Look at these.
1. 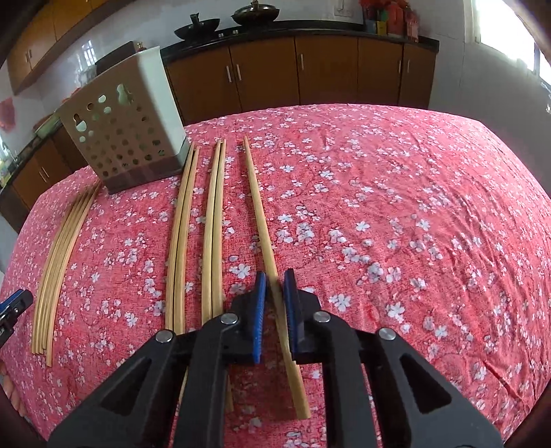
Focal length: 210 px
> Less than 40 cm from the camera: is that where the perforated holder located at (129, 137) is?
Yes
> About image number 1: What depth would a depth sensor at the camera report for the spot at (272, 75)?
About 105.7 cm
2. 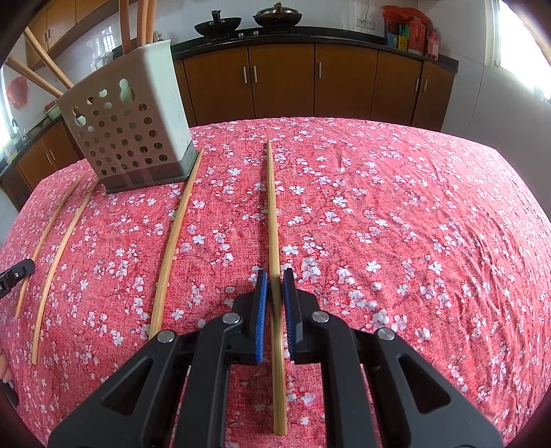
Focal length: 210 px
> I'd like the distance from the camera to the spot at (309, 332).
About 7.2 cm
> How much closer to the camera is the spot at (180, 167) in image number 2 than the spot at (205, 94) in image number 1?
88.0 cm
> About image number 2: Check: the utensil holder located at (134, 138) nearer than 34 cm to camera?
Yes
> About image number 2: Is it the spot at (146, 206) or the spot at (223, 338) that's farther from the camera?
The spot at (146, 206)
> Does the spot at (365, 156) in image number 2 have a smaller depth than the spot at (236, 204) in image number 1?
No
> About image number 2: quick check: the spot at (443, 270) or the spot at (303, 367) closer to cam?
The spot at (303, 367)
